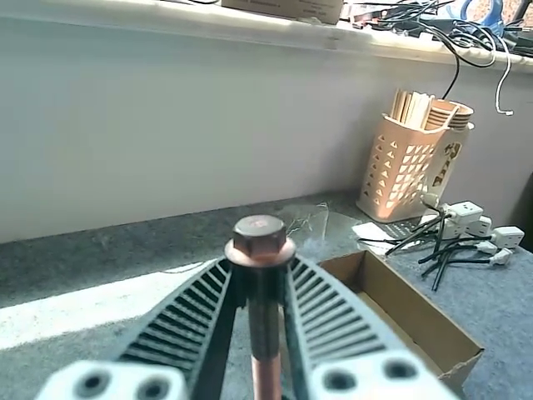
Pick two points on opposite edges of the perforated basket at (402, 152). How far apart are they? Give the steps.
Actual size ~ 15.5 cm
Edge pixels: (386, 222), (411, 129)
Apparent size = sqrt((411 - 386)**2 + (222 - 129)**2) = 96 px
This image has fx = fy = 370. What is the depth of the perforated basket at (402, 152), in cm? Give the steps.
Distance from the camera = focal length * actual size / apparent size = 370 * 15.5 / 96 = 59.7 cm
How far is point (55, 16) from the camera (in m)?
0.33
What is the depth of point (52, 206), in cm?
44.6
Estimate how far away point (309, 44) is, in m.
0.48
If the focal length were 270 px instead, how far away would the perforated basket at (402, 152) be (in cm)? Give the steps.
Distance from the camera = focal length * actual size / apparent size = 270 * 15.5 / 96 = 43.6 cm
